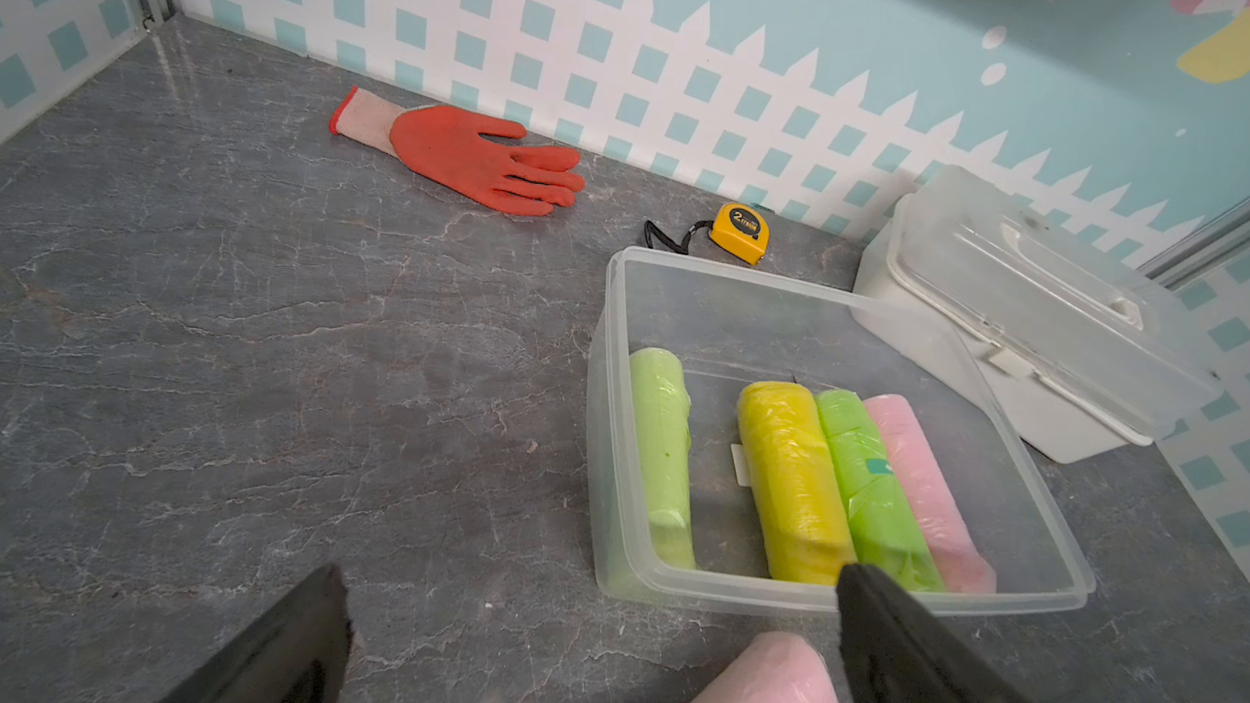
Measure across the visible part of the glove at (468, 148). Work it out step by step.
True span ≈ 22.6 cm
Opposite edges: (349, 93), (575, 199)
Span in the image = √((575 − 349)² + (199 − 93)²) = 250 px
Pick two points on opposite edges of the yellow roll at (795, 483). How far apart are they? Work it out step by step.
True span ≈ 5.3 cm
Opposite edges: (753, 492), (834, 475)
Span in the image = √((834 − 753)² + (492 − 475)²) = 83 px
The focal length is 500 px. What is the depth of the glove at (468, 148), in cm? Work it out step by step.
Depth = focal length × true span / span in the image = 500 × 22.6 / 250 = 45.2 cm
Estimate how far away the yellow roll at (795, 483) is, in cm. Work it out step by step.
Depth = focal length × true span / span in the image = 500 × 5.3 / 83 = 31.9 cm
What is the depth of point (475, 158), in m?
0.458
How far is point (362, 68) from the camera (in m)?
0.541
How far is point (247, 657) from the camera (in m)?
0.072
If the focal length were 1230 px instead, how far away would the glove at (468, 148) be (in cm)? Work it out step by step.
Depth = focal length × true span / span in the image = 1230 × 22.6 / 250 = 111.2 cm
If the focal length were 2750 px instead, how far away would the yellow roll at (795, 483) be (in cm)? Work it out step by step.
Depth = focal length × true span / span in the image = 2750 × 5.3 / 83 = 175.6 cm
